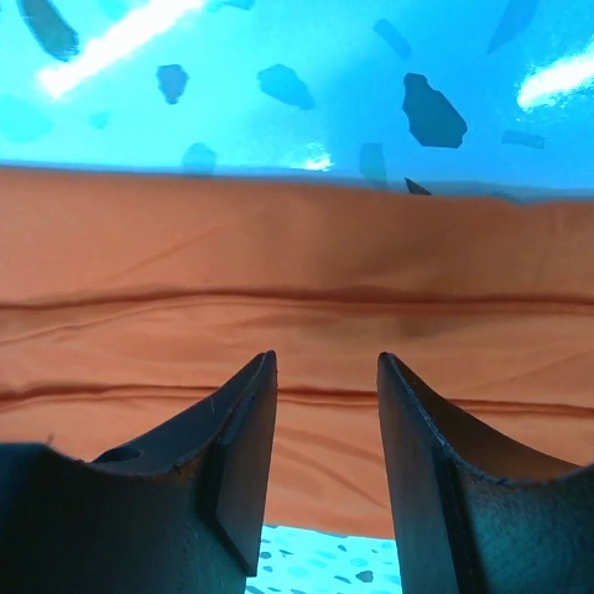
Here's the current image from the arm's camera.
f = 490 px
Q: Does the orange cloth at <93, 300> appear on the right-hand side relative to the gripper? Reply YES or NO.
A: NO
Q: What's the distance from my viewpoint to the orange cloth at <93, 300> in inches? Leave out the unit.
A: 7.4
